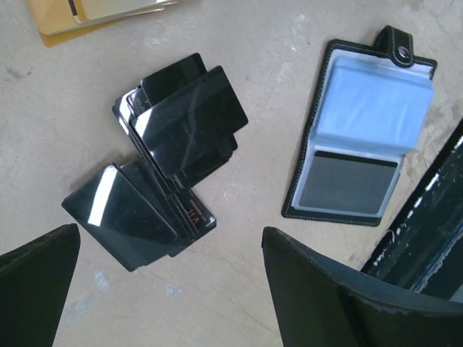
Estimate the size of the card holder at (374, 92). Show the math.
Physical span ≈ 17.0 cm
Edges: (338, 222), (391, 27)
Span in the image = √((391 − 338)² + (222 − 27)²) = 202 px
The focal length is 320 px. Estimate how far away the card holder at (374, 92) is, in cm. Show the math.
Distance from the camera = focal length × physical span ÷ span in the image = 320 × 17.0 ÷ 202 = 26.9 cm
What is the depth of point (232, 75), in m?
0.255
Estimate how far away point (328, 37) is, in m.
0.255
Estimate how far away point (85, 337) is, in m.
0.320
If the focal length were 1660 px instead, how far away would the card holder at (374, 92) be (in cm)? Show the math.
Distance from the camera = focal length × physical span ÷ span in the image = 1660 × 17.0 ÷ 202 = 139.7 cm
